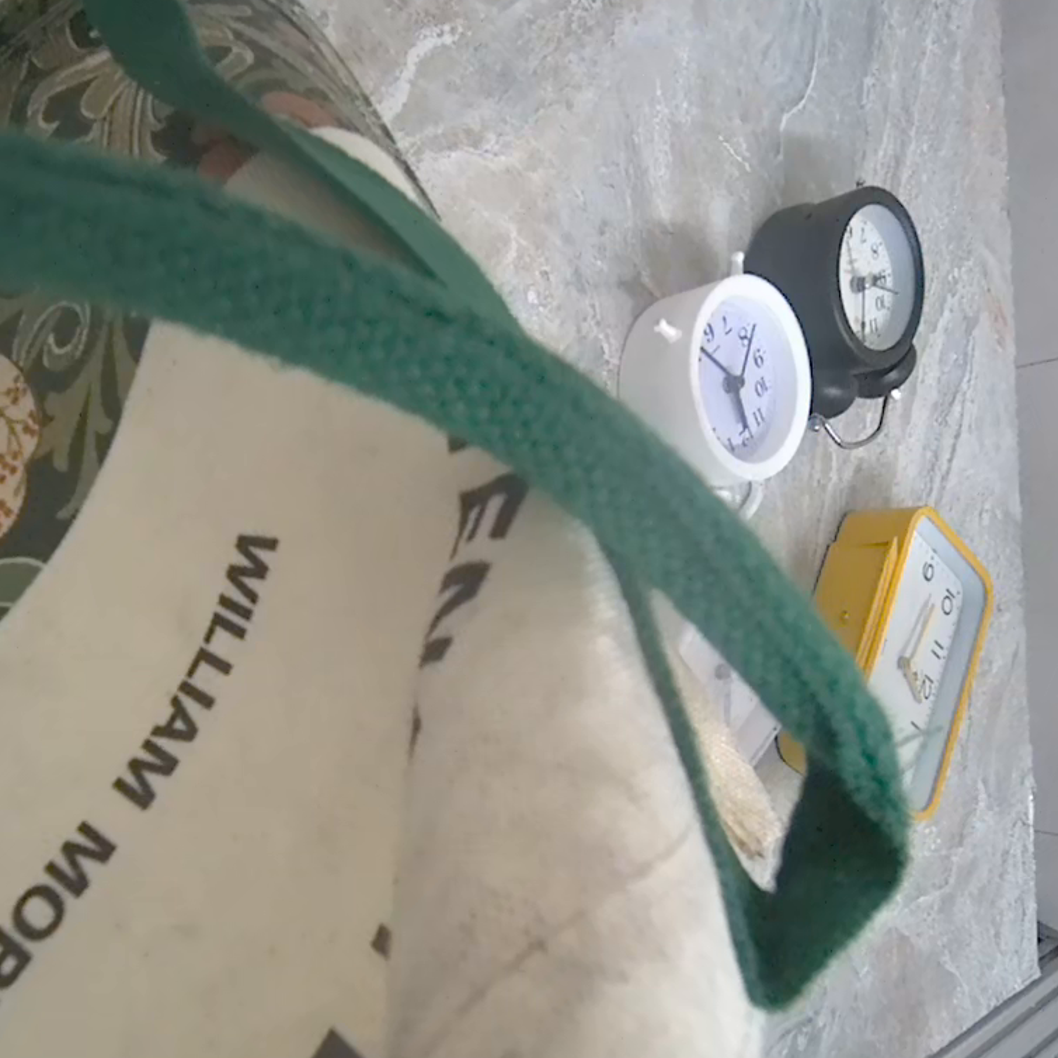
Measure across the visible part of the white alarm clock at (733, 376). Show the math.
Physical span ≈ 9.5 cm
Opposite edges: (655, 302), (800, 441)
Span in pixels = √((800 - 655)² + (441 - 302)²) = 201 px
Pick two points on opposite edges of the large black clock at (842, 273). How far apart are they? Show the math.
Physical span ≈ 10.2 cm
Opposite edges: (810, 204), (895, 389)
Span in pixels = √((895 - 810)² + (389 - 204)²) = 204 px
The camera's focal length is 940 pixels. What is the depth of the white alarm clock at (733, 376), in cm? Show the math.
Distance = focal length · physical span / span in pixels = 940 · 9.5 / 201 = 44.4 cm
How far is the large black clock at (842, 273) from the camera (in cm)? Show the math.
Distance = focal length · physical span / span in pixels = 940 · 10.2 / 204 = 47.0 cm
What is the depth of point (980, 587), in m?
0.58
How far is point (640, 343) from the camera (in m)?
0.44
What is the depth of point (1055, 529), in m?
0.66
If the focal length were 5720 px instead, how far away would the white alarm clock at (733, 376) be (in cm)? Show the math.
Distance = focal length · physical span / span in pixels = 5720 · 9.5 / 201 = 270.3 cm
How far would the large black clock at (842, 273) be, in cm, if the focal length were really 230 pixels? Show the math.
Distance = focal length · physical span / span in pixels = 230 · 10.2 / 204 = 11.5 cm
